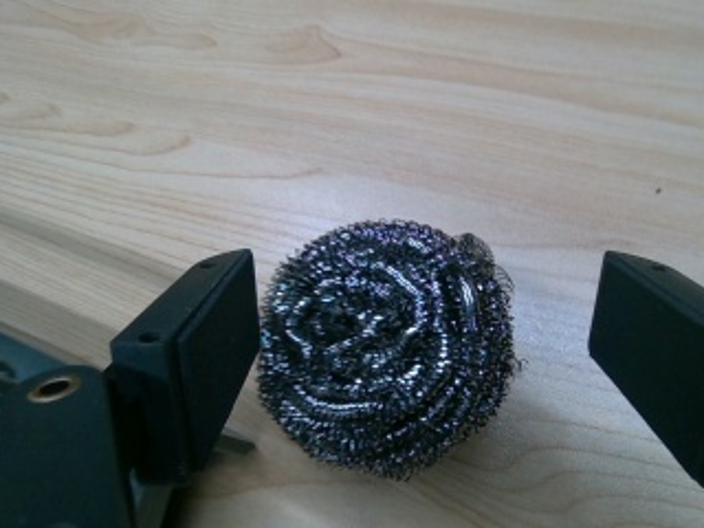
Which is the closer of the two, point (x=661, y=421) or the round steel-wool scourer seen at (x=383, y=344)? point (x=661, y=421)
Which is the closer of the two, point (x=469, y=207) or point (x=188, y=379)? point (x=188, y=379)
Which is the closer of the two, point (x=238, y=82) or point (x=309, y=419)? point (x=309, y=419)
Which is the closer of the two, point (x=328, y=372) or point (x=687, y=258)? point (x=328, y=372)
